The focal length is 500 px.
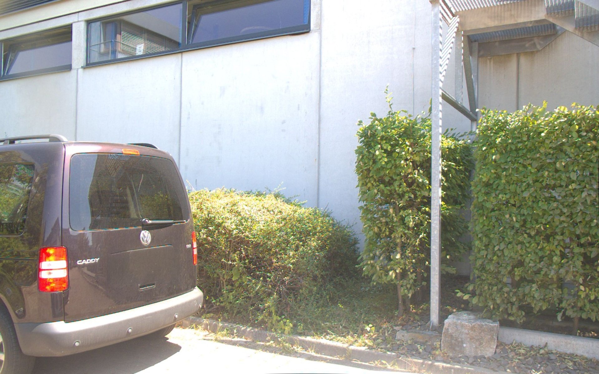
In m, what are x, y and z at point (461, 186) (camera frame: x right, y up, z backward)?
(1.79, -0.03, -5.74)

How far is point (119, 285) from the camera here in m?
3.91

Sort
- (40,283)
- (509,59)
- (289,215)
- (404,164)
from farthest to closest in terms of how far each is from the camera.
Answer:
(509,59), (289,215), (404,164), (40,283)

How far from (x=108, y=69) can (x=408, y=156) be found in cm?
757

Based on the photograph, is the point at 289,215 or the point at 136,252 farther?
the point at 289,215

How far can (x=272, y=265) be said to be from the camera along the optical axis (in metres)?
5.44

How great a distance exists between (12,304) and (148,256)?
1.12 meters

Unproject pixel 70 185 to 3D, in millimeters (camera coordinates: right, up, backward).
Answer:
(-1708, -9, -3678)

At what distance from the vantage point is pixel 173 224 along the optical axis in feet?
14.2

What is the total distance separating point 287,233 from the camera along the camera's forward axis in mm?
5419

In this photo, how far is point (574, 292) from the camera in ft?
14.7

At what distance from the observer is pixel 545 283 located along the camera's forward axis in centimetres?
486

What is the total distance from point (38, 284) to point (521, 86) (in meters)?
5.85

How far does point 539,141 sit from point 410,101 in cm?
306

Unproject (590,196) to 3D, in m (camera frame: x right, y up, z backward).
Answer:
(2.29, -0.10, -4.03)

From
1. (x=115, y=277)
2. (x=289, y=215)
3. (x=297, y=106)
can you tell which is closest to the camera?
(x=115, y=277)

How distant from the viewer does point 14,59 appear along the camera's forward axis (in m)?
12.3

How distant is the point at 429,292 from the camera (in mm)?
6097

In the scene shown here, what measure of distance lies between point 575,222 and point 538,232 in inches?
11.3

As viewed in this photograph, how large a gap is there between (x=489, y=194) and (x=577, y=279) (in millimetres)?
950

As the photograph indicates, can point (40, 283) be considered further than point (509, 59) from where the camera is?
No

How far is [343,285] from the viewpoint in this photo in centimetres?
624

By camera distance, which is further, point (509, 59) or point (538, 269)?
point (509, 59)
